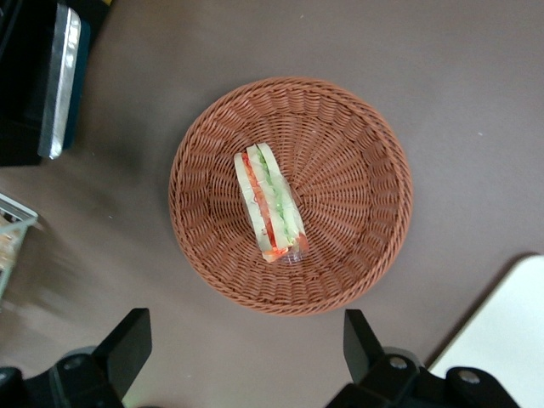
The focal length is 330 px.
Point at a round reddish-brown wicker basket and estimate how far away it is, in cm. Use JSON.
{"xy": [341, 157], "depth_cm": 41.7}
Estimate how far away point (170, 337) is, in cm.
51.4
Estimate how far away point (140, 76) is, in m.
0.436
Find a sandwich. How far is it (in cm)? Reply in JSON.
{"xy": [274, 216], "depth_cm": 34.9}
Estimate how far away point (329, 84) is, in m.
0.364
